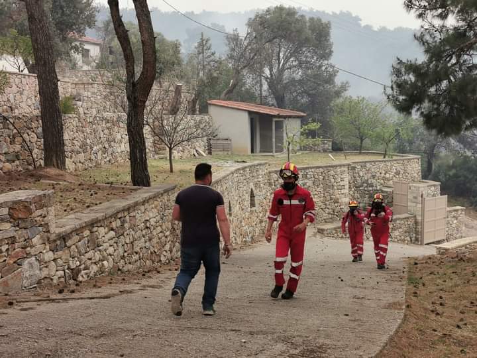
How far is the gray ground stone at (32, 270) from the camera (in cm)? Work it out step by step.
Edge pixels: (30, 257), (31, 286)
Physical span ~ 35.3 cm
Span in the image = sqrt((31 - 30)**2 + (286 - 257)**2) = 29 px
Focal length ~ 610 px
Depth = focal length * physical span / span in the image = 610 * 35.3 / 29 = 742.5 cm
